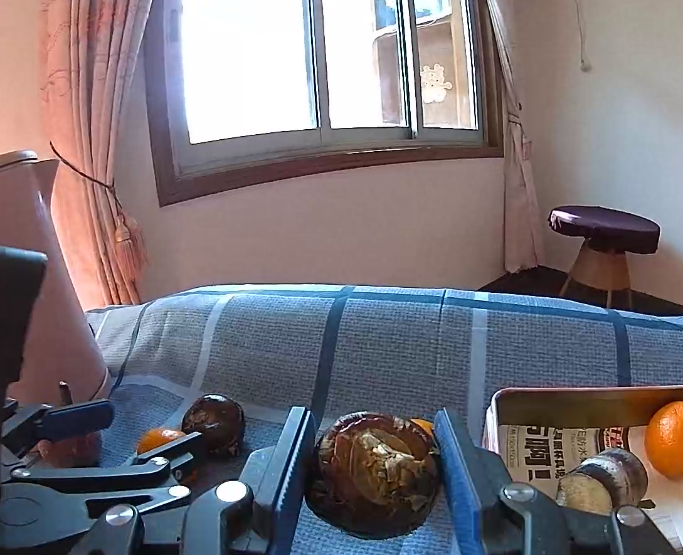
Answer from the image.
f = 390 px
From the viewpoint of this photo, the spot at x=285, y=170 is 1.21 m away.
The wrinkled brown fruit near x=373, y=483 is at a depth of 0.09 m.
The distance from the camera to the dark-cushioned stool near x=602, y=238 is 1.52 m.
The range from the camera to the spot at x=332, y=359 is 0.27 m.
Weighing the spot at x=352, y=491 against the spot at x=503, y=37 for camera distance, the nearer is the spot at x=352, y=491.
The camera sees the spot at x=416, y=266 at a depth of 1.73 m.
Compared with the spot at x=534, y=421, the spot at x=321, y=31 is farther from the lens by 1.03 m.
